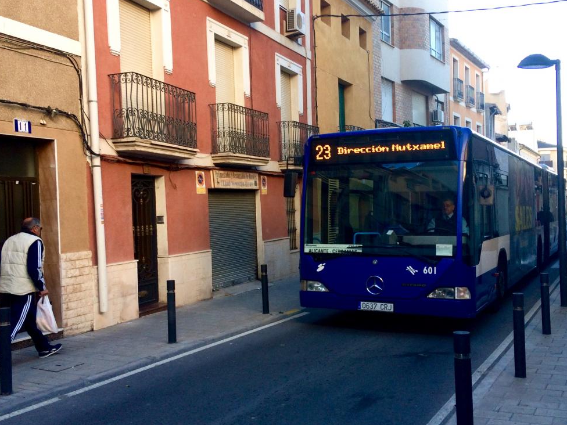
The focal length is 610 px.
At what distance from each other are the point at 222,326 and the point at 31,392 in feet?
12.8

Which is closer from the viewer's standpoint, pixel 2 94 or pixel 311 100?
pixel 2 94

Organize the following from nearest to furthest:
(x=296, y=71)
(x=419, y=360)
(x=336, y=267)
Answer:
(x=419, y=360)
(x=336, y=267)
(x=296, y=71)

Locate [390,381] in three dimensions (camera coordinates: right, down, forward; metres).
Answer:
(1.15, 1.82, 6.57)

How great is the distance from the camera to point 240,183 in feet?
48.1

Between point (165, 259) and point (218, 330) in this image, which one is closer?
point (218, 330)

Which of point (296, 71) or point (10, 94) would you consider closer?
point (10, 94)

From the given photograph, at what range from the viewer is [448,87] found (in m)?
28.9

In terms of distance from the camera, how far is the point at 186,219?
502 inches

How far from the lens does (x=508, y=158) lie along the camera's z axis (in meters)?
11.7

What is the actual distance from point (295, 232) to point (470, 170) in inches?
371

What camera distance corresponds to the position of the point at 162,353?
811cm

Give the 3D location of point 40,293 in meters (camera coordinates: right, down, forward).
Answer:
(-3.01, 1.01, 7.72)

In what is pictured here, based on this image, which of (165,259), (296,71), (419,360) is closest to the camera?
(419,360)

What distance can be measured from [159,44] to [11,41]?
12.3 feet

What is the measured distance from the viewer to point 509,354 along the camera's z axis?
24.7 ft

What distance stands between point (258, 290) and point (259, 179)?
2891mm

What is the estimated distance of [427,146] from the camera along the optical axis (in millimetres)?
8521

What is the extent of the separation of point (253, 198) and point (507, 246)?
21.9 ft

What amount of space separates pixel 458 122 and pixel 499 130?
54.8 feet

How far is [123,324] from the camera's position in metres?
10.5

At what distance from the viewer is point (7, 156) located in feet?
30.0

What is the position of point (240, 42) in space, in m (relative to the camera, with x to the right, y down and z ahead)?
(-1.03, -4.12, 14.89)
